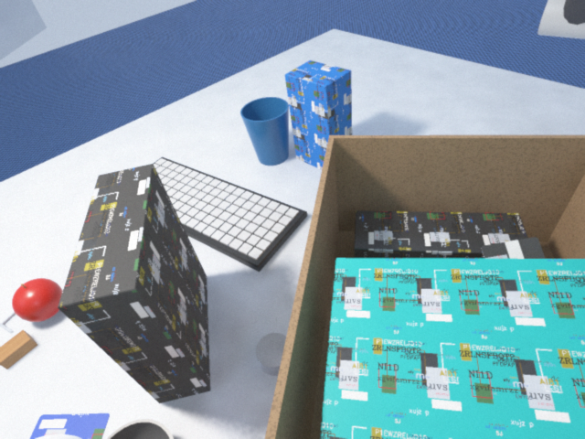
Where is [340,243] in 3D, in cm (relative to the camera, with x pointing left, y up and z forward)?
(-7.2, -3.6, 55.3)

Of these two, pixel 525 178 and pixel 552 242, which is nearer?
pixel 525 178

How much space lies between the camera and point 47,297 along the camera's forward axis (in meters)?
0.50

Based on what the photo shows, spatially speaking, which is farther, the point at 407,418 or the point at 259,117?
the point at 259,117

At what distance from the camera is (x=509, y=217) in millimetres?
454

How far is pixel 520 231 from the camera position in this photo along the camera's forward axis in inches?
17.15

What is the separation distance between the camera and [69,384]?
0.45 meters

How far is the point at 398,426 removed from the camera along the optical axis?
0.809ft

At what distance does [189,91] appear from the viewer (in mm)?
2695

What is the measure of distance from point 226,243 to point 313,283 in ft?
0.81

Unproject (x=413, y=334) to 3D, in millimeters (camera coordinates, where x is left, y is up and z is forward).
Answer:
(-92, -87, 280)

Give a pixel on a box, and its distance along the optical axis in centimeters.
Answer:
(318, 108), 59.6 centimeters

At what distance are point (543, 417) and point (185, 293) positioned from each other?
332 mm

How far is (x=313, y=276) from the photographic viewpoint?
0.35 metres

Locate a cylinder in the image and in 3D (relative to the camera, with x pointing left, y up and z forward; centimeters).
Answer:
[271, 352], at (2.5, -15.3, 42.5)

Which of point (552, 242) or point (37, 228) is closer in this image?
point (552, 242)

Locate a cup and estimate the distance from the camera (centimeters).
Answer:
(268, 132), 65.3 centimeters

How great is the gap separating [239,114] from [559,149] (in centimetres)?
65.3

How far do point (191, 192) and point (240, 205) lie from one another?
106 millimetres

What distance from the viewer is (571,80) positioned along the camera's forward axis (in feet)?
7.04
